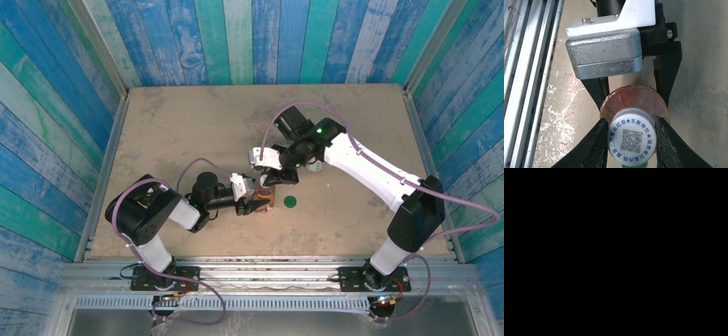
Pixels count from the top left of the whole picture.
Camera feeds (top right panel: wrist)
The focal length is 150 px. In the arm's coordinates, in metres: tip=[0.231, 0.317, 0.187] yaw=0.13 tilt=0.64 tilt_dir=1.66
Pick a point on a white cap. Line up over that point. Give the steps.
White cap: pixel (631, 139)
Where the gripper would land: (631, 125)
Offset right in the picture ≈ 0.000 m
Offset up in the picture ≈ -0.007 m
Picture right, in the arm's axes = (cos(yaw), sin(yaw)) = (cos(0.13), sin(0.13)) = (0.992, 0.130)
Picture up, in the arm's axes = (-sin(yaw), cos(yaw)) = (-0.130, 0.992)
Move = offset right × picture right + offset up × picture up = 0.000 × (0.992, 0.130) + (-0.007) × (-0.130, 0.992) = (0.001, -0.007) m
Goal = tip + move = (0.231, 0.317) + (0.001, -0.007) = (0.232, 0.310) m
Length of the move = √(0.001² + (-0.007)²) = 0.007 m
Lined up before the move (within 0.02 m)? 0.007 < 0.02, so yes
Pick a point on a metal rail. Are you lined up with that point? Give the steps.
Metal rail: pixel (527, 58)
Where the gripper would land: (631, 125)
Offset right in the picture ≈ -0.195 m
Offset up in the picture ≈ 0.093 m
Picture right, in the arm's axes = (cos(yaw), sin(yaw)) = (cos(0.13), sin(0.13)) = (0.992, 0.130)
Picture up, in the arm's axes = (-sin(yaw), cos(yaw)) = (-0.130, 0.992)
Move = offset right × picture right + offset up × picture up = -0.195 × (0.992, 0.130) + 0.093 × (-0.130, 0.992) = (-0.206, 0.067) m
Goal = tip + move = (0.231, 0.317) + (-0.206, 0.067) = (0.025, 0.384) m
Length of the move = √((-0.206)² + 0.067²) = 0.217 m
Lined up (within 0.02 m)? 0.217 ≥ 0.02, so no
